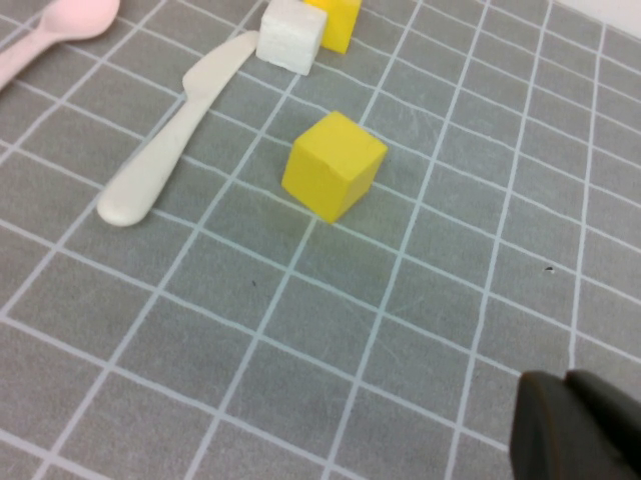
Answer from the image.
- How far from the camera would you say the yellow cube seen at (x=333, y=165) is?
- about 29.2 centimetres
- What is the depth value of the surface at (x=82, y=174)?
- about 29.6 centimetres
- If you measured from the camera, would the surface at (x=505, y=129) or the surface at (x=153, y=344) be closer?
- the surface at (x=153, y=344)
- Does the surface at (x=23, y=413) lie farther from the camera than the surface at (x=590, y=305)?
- nope
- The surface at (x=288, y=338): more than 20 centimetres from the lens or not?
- yep
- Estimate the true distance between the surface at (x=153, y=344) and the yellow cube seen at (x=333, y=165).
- about 11.7 centimetres
